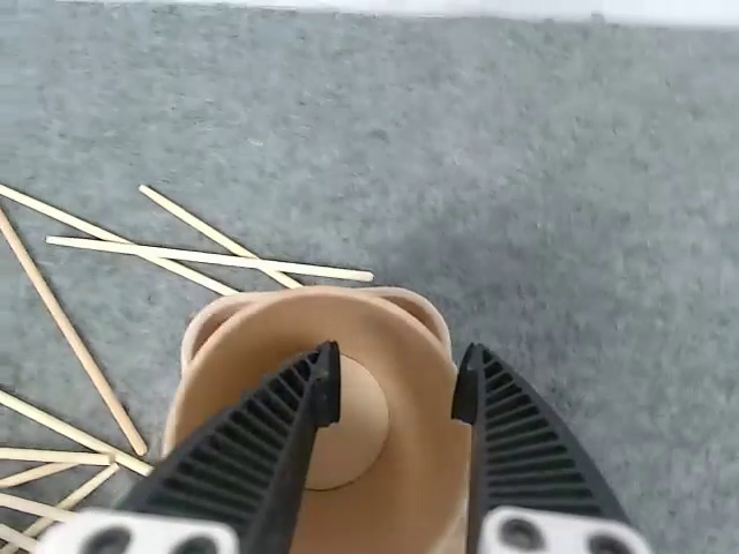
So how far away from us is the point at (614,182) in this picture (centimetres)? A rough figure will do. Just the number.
34

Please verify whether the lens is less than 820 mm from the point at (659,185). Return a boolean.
True

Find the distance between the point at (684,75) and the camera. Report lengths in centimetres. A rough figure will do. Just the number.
36

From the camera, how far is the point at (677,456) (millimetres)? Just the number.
293

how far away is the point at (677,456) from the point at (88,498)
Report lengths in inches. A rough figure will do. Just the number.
13

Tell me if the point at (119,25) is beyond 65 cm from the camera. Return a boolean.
False

